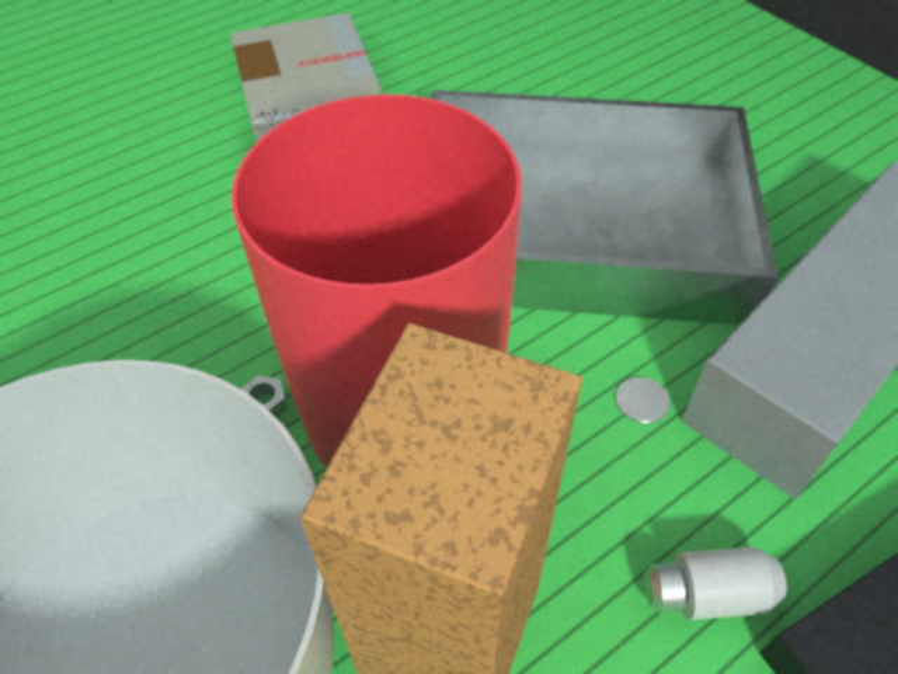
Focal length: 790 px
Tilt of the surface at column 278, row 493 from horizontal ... 84 deg
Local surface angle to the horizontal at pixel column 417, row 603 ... 90 deg
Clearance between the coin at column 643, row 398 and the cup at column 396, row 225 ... 5.7 cm
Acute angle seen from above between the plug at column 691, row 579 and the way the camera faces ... 86 deg
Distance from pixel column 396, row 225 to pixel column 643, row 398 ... 14.4 cm
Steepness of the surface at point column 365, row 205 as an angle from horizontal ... 89 deg
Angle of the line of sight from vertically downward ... 38 deg
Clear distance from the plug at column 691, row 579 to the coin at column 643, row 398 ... 7.0 cm
